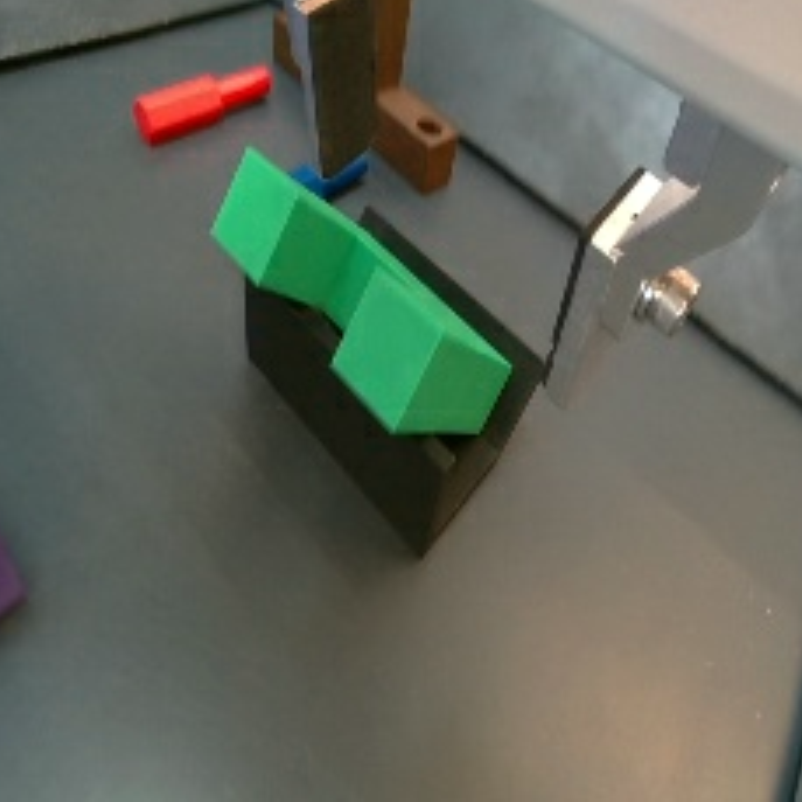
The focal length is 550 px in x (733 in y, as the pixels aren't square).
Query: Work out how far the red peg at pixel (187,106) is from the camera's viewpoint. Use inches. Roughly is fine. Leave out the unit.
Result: 15
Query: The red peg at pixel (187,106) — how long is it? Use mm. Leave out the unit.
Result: 103
